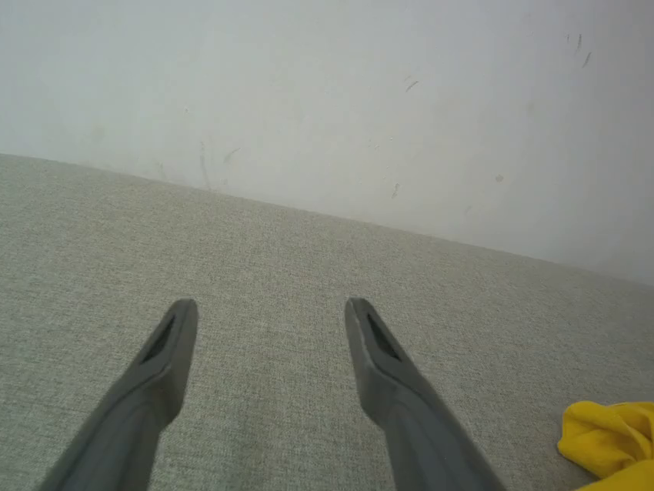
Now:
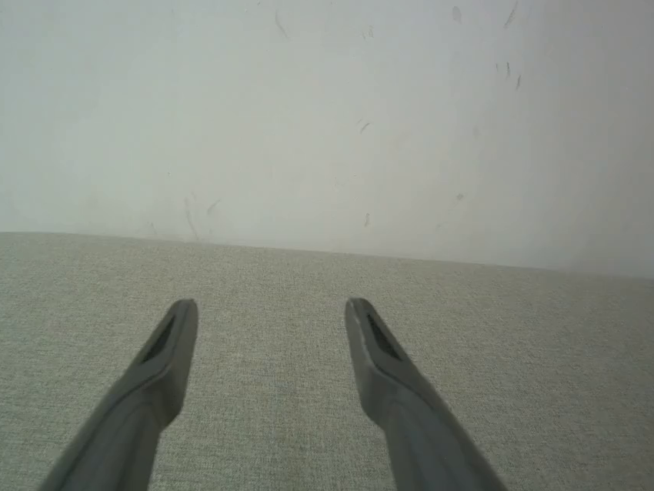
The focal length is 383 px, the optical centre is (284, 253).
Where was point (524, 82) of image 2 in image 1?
[593, 61]
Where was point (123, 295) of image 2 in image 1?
[130, 239]
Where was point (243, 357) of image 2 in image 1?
[267, 326]
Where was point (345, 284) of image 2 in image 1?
[377, 257]
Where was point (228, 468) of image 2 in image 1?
[252, 458]
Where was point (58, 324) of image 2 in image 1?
[54, 263]
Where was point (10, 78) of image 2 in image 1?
out of view
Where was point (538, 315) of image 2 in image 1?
[582, 317]
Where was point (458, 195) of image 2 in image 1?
[496, 177]
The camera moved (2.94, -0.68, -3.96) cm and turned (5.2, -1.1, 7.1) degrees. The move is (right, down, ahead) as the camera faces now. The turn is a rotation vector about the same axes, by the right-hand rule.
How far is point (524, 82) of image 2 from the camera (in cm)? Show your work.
In image 1: (593, 61)
Lens distortion: too large to triangulate
Depth by eye ≈ 46.6 cm
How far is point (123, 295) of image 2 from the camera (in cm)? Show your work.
In image 1: (130, 239)
Lens distortion: small
Without the rotation = (130, 239) rotated by (-5.2, 1.1, -7.1) degrees = (140, 292)
Shift in x = 140 − 123 = 17 px
Pixels from centre = 140 − 284 = -144 px
Depth = (focal length × move right − pixels from centre × move ahead) / shift = (383 × 2.94 − (-144) × (-3.96)) / 17 = (1126.02 − 570.24) / 17 = 555.78 / 17 = 32.7 cm
